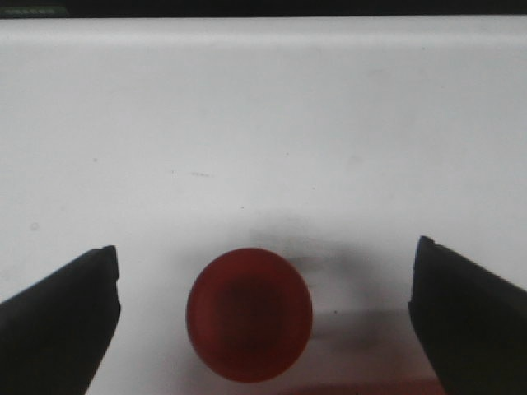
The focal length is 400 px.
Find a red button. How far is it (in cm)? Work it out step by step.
Pixel: (249, 312)
Endpoints: (187, 315), (311, 315)
Apparent span = 311 - 187 = 124 px
Real span ≈ 3.8 cm
Distance from the camera = focal length · real span / apparent span = 400 · 3.8 / 124 = 12.3 cm
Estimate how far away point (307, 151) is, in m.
0.216
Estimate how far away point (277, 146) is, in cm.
21.6
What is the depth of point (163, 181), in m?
0.210
